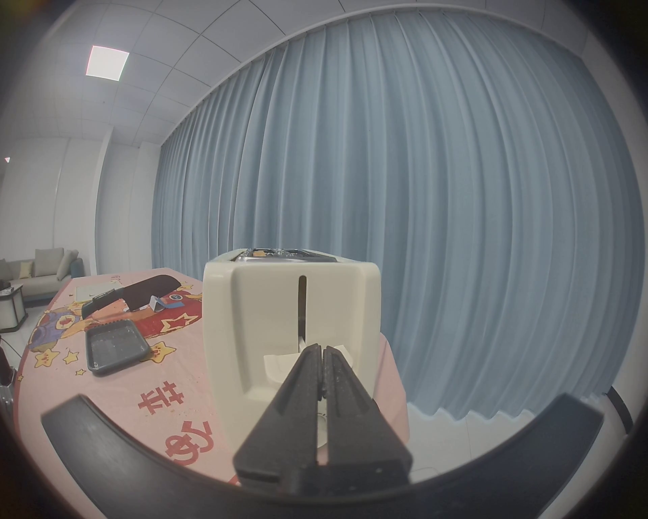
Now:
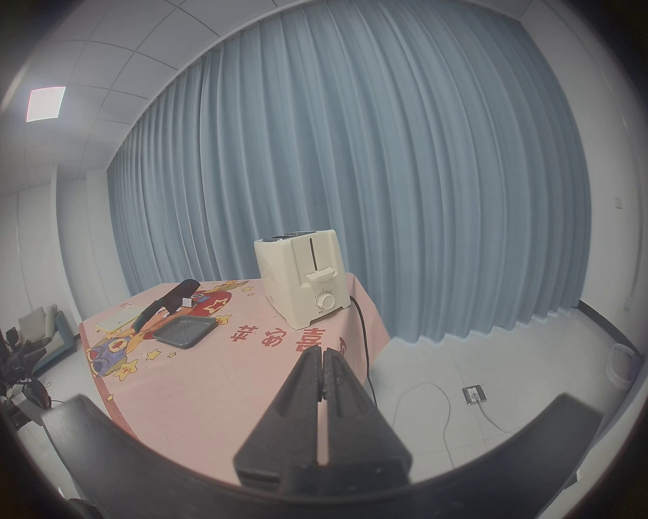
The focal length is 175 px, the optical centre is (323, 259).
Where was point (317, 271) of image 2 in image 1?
hidden
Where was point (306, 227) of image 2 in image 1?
[337, 248]
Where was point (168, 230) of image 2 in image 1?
[198, 216]
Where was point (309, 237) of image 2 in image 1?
[301, 273]
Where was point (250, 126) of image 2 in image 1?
[299, 124]
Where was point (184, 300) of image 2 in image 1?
[152, 299]
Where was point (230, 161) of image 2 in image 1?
[271, 158]
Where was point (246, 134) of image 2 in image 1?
[294, 132]
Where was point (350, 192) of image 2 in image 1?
[400, 215]
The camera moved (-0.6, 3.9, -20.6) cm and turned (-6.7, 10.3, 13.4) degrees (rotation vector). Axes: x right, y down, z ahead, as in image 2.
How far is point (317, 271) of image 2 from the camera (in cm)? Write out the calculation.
Same point in image 1: hidden, so can't triangulate
Depth ≈ 31.4 cm
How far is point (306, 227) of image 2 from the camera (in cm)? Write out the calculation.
Same point in image 1: (337, 248)
Lens distortion: small
Without the rotation = (337, 248) rotated by (6.7, -10.3, -13.4) degrees = (300, 228)
Shift in x = 300 - 306 = -6 px, too small to triangulate
Depth ≈ 105.4 cm
